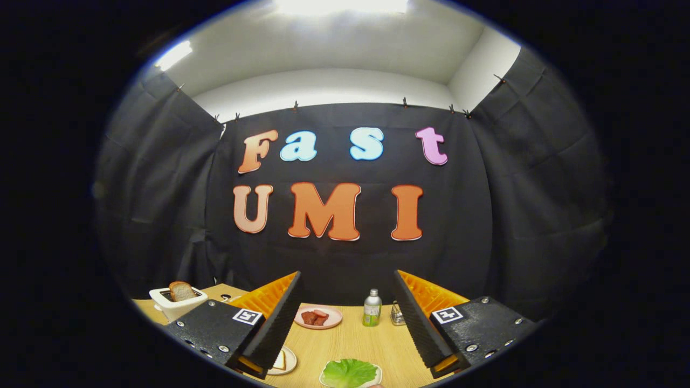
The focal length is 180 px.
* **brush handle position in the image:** not in the image
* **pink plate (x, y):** 318,323
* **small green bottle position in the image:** 371,307
